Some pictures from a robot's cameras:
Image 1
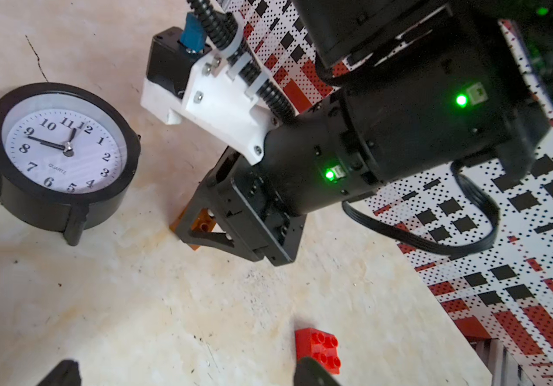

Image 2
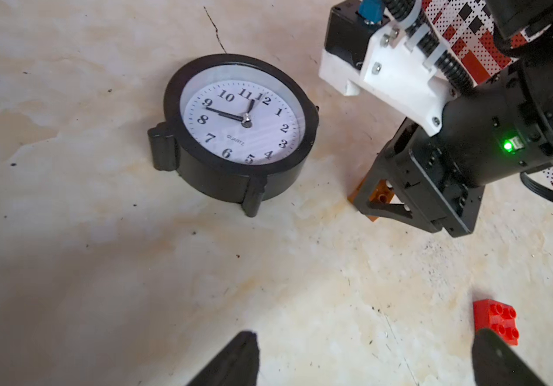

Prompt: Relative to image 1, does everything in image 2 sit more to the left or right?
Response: right

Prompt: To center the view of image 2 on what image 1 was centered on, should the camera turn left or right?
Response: right

